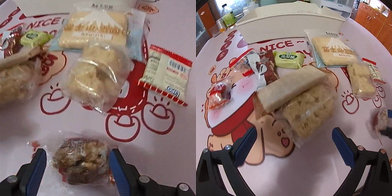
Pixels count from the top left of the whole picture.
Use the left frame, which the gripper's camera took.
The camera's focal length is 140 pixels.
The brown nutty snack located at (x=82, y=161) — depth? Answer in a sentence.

The camera sees the brown nutty snack located at (x=82, y=161) at a depth of 11.4 cm.

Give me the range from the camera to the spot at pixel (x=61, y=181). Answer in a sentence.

The spot at pixel (x=61, y=181) is at a depth of 13.2 cm.

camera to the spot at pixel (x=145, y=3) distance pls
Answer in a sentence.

The spot at pixel (x=145, y=3) is at a depth of 28.9 cm.

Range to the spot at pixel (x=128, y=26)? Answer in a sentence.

From the look of it, the spot at pixel (x=128, y=26) is 21.0 cm from the camera.

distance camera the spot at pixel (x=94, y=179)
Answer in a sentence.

Relative to the camera, the spot at pixel (x=94, y=179) sits at a depth of 11.4 cm.

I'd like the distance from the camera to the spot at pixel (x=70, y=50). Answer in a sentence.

The estimated depth of the spot at pixel (x=70, y=50) from the camera is 21.9 cm.

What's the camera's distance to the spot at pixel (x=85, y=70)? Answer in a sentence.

Seen from the camera, the spot at pixel (x=85, y=70) lies at a depth of 16.3 cm.

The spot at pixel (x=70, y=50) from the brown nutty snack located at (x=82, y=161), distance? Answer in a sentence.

The spot at pixel (x=70, y=50) and the brown nutty snack located at (x=82, y=161) sit about 17.2 cm from each other.

